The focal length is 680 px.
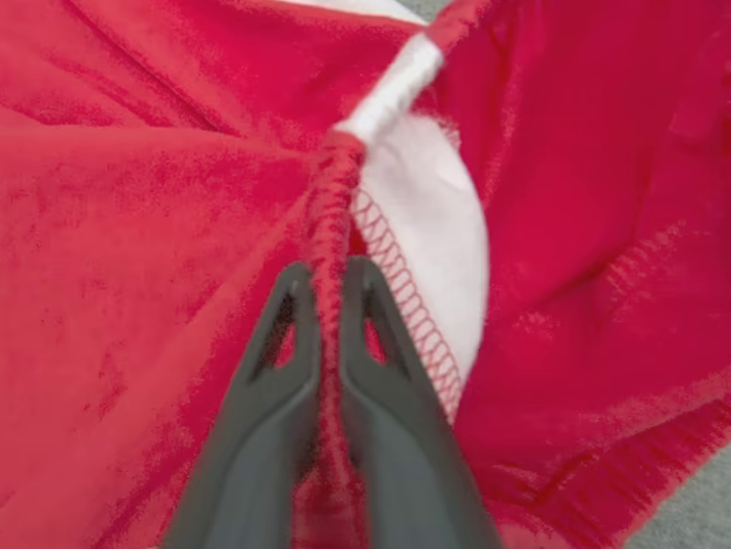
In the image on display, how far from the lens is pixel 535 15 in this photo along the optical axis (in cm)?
12.8

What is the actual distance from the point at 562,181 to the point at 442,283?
0.129ft

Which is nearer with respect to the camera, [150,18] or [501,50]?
[501,50]

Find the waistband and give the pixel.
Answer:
(329, 187)

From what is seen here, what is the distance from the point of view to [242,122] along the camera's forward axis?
0.564 ft

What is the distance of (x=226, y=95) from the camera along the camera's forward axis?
0.573 feet

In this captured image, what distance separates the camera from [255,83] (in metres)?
0.175

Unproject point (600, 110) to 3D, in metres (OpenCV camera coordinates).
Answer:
(0.047, -0.033, 0.138)

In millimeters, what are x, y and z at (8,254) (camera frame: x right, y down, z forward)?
(-83, -4, 151)

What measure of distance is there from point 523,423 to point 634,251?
0.138ft

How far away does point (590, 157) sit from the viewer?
0.143 metres

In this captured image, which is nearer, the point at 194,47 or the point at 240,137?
the point at 240,137

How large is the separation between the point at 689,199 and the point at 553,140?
0.092 ft

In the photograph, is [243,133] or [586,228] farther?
[243,133]

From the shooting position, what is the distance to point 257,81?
0.175 metres

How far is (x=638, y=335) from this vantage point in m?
0.141

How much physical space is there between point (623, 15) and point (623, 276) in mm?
52

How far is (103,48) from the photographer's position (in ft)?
0.601
